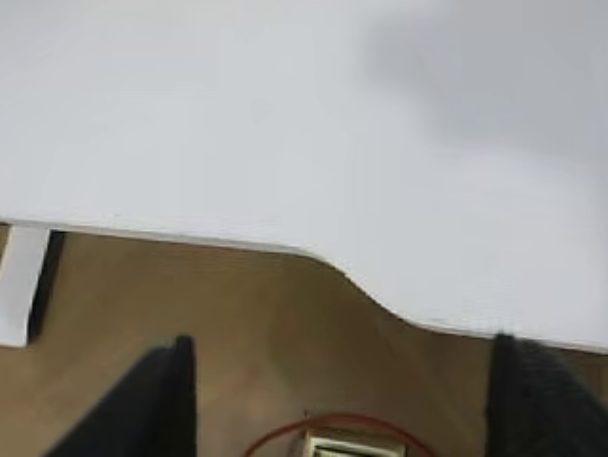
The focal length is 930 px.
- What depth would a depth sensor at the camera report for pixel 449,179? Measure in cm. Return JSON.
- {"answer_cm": 36.2}
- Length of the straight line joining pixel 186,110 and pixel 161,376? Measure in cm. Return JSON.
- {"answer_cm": 30.6}
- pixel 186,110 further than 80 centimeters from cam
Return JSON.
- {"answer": false}
